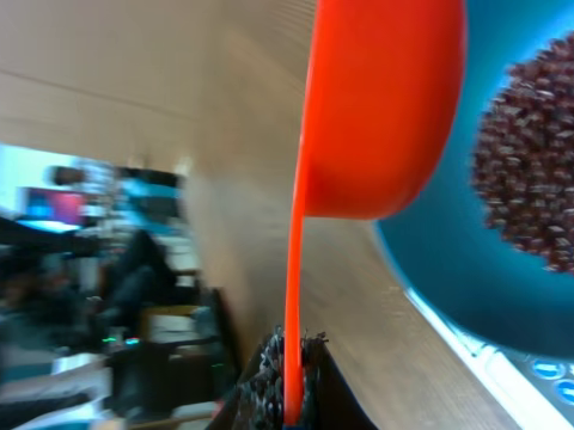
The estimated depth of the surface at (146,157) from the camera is 91.3 cm.
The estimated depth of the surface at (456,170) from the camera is 20.8 cm.
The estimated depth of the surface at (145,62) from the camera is 79.1 cm.
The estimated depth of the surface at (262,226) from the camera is 54.2 cm.
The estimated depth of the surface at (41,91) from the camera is 75.2 cm.
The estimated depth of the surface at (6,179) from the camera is 311.8 cm.
